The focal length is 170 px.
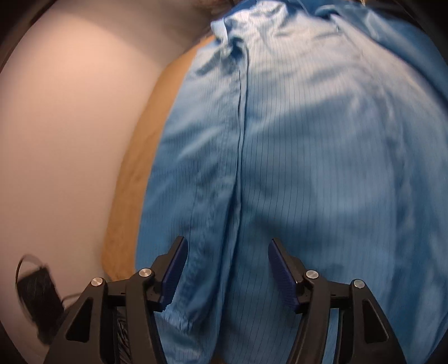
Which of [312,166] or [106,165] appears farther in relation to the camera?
[106,165]

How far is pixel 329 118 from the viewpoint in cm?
11.8

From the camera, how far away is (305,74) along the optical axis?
0.142m

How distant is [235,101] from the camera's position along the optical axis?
0.192 meters

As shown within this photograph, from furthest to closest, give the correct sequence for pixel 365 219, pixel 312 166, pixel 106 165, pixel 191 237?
pixel 106 165, pixel 191 237, pixel 312 166, pixel 365 219

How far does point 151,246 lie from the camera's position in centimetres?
20.7

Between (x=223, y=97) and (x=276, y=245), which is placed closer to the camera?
(x=276, y=245)

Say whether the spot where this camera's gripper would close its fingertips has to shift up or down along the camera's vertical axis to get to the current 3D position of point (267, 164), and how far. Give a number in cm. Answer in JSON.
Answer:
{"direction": "up", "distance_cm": 5.8}

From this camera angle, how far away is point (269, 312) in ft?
0.341

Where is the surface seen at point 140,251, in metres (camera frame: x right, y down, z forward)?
(-0.122, 0.091, 0.220)

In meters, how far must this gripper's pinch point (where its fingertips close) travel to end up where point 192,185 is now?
0.082

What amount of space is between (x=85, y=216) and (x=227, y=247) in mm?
455

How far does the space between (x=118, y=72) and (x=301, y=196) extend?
2.107 feet

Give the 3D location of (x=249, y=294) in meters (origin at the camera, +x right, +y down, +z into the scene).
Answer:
(0.022, 0.085, 0.119)

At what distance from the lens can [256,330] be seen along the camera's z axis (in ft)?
0.333

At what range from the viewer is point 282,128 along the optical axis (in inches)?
5.64

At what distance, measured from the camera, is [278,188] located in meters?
0.133

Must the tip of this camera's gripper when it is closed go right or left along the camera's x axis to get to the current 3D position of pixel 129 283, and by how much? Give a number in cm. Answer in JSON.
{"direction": "left", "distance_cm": 4.5}

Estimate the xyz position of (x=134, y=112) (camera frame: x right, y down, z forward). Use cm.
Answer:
(-29.3, -25.4, 46.7)

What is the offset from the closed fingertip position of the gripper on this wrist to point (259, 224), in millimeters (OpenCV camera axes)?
(29, -8, 7)

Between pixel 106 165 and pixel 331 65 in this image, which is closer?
pixel 331 65

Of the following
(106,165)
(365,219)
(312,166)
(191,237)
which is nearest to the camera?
(365,219)

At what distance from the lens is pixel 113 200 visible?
0.426 metres

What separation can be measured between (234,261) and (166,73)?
674mm

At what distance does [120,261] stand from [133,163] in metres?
0.236

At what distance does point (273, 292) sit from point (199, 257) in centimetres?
7.6

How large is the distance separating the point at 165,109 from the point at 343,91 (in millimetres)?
363
